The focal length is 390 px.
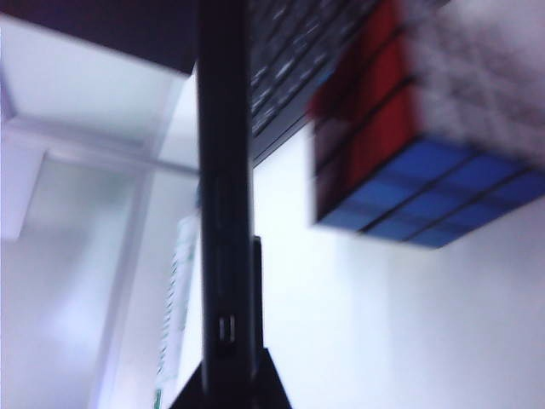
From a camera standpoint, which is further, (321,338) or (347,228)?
(321,338)

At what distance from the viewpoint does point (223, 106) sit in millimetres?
84

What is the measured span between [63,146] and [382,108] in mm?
815

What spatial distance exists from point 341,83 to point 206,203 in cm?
8.9

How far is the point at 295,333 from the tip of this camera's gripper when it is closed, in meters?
0.18

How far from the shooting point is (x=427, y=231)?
5.72 inches

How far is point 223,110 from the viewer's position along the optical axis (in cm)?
8.4

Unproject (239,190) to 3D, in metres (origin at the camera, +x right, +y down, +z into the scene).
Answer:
(-0.008, -0.003, 0.085)

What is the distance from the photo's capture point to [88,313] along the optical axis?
0.74 metres

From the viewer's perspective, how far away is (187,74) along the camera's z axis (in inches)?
16.79

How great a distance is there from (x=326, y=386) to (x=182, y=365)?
38.4 centimetres

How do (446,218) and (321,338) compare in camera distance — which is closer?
(446,218)

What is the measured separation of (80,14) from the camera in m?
0.37

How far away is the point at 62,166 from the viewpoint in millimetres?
795

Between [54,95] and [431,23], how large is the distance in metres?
0.70

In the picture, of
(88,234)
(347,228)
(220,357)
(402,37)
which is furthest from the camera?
(88,234)

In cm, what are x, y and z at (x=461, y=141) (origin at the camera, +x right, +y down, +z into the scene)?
(4.9, -1.6, 10.3)

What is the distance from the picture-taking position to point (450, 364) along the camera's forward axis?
0.476ft

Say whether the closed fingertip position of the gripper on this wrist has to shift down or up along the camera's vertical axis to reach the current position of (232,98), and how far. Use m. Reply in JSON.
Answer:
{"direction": "up", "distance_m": 0.060}

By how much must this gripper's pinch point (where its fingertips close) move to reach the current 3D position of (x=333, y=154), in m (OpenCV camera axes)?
(0.029, -0.055, 0.044)

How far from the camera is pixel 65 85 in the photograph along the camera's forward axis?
64.2 centimetres

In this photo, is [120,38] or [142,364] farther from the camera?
[142,364]

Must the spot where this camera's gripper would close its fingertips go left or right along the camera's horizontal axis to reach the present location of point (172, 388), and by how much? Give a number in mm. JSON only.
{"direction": "left", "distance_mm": 154}

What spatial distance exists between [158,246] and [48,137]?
0.995ft

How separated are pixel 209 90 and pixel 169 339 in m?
0.64

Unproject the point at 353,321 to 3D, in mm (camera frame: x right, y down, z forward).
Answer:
(41, 63, 207)

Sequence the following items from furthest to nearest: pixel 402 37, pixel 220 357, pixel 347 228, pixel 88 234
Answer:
pixel 88 234, pixel 347 228, pixel 402 37, pixel 220 357
